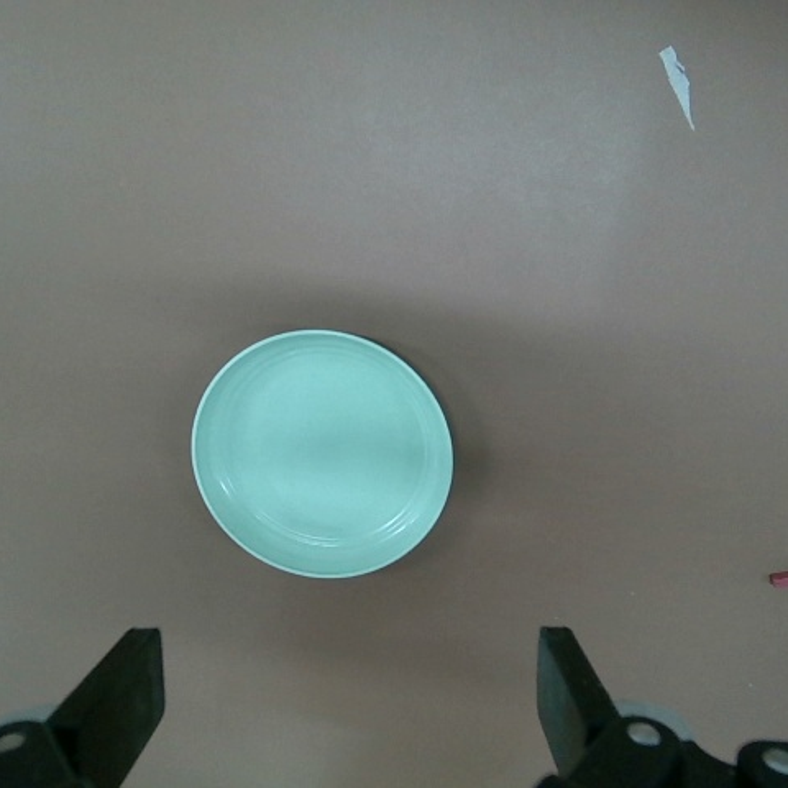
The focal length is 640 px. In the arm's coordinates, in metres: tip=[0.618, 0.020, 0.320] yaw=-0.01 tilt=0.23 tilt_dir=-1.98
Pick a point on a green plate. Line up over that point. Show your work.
Green plate: at (324, 450)
Going straight down, the gripper lands at: (416, 356)
Gap right in the picture: about -0.071 m
Gap up in the picture: about -0.072 m
Picture right, in the arm's axes = (cos(yaw), sin(yaw)) = (cos(-0.01), sin(-0.01)) = (1.000, -0.010)
Picture up, in the arm's axes = (-sin(yaw), cos(yaw)) = (0.010, 1.000)
Move = gap right * picture right + gap up * picture up = -0.071 * (1.000, -0.010) + (-0.072) * (0.010, 1.000) = (-0.072, -0.071) m
Goal = tip + move = (0.618, 0.020) + (-0.072, -0.071) = (0.546, -0.051) m
Distance to move = sqrt((-0.072)^2 + (-0.071)^2) = 0.101 m
Lined up before the move (within 0.02 m)? 0.101 >= 0.02, so no
